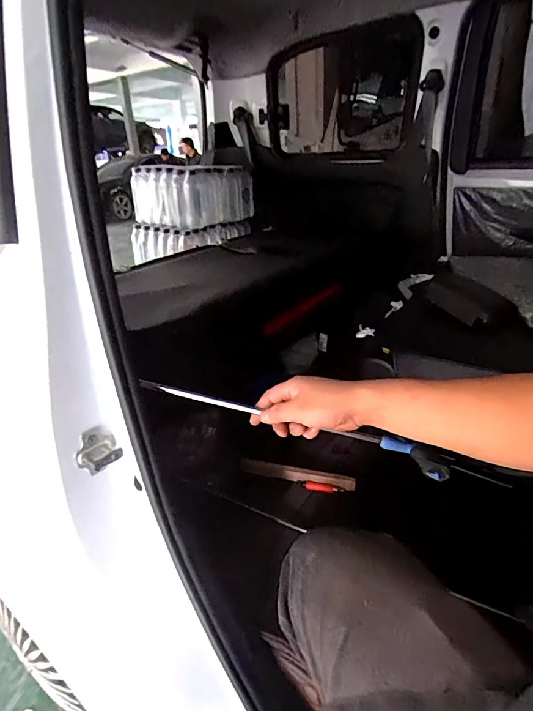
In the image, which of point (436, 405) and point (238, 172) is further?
point (238, 172)

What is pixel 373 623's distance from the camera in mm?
481

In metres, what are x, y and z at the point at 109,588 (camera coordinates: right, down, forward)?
(-0.231, 0.344, 0.586)

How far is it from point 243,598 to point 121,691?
210 millimetres

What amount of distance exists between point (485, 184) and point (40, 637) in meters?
1.604

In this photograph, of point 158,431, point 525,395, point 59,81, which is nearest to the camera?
point 59,81

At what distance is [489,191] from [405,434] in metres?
1.217

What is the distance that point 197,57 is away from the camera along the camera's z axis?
1.441 metres

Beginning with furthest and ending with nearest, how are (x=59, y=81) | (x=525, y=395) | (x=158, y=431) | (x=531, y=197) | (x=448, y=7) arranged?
(x=531, y=197), (x=448, y=7), (x=158, y=431), (x=525, y=395), (x=59, y=81)

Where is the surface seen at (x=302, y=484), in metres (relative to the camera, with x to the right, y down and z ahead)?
(0.082, 0.296, 0.914)

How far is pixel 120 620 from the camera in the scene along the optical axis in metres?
0.590

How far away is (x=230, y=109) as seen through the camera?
163.6 centimetres

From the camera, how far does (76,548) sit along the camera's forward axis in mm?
585

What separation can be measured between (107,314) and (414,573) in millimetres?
528

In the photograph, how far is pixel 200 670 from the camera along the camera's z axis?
0.607m

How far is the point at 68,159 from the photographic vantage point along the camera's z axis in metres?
0.395

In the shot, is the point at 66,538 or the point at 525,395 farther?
the point at 66,538

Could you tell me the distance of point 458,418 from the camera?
0.437 m

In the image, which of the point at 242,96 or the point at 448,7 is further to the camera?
the point at 242,96

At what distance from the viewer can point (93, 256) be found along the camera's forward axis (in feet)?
1.423

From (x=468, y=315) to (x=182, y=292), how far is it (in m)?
0.671

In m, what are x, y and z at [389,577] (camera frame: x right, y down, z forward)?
(0.165, 0.299, 0.535)

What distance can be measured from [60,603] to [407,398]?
56.1 cm
